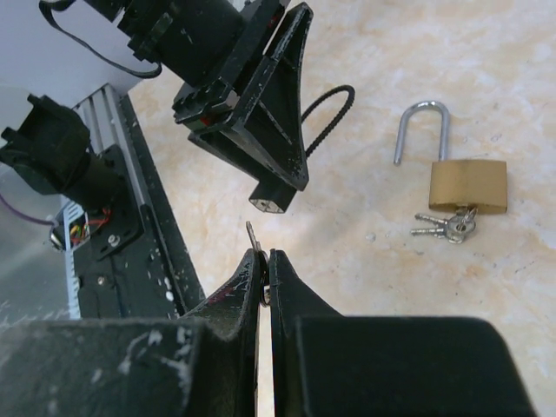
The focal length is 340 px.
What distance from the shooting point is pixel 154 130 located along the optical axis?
52.1 cm

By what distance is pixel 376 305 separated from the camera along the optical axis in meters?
0.274

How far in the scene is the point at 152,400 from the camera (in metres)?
0.029

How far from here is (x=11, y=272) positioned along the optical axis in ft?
1.544

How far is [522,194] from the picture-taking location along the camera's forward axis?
27.3 cm

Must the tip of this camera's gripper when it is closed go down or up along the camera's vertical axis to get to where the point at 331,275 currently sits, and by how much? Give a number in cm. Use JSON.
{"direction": "down", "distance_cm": 3.7}

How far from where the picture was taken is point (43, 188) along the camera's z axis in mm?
377

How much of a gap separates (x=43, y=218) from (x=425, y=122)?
1.789ft

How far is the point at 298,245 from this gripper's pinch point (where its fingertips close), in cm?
18.1

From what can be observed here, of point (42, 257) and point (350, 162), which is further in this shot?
point (42, 257)

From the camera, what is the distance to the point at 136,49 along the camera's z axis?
0.199m

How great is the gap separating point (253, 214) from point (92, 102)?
0.483 m

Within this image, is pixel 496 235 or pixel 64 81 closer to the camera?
pixel 496 235

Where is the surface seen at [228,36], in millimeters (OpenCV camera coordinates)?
(-30, -104, 200)

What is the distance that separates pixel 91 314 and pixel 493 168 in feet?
1.389

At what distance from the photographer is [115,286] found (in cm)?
38.4

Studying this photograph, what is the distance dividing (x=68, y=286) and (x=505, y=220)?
1.544 feet

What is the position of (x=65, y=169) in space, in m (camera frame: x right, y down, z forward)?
(-0.236, -0.046, 0.374)

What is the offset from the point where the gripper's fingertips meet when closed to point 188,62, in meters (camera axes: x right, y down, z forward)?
(-0.050, -0.109, 0.054)

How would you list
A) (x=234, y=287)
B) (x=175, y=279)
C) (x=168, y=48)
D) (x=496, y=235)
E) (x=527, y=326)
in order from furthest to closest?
(x=175, y=279), (x=496, y=235), (x=527, y=326), (x=168, y=48), (x=234, y=287)

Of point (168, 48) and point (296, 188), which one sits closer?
point (168, 48)

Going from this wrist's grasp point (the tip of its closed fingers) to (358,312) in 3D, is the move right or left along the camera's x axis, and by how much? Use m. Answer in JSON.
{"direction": "right", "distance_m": 0.069}

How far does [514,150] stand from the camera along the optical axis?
0.963 feet

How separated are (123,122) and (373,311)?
519 millimetres

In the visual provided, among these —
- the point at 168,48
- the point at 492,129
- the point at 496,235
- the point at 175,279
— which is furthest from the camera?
the point at 175,279

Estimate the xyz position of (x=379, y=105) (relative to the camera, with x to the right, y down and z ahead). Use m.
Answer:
(0.112, -0.117, 0.376)

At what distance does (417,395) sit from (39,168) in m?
0.422
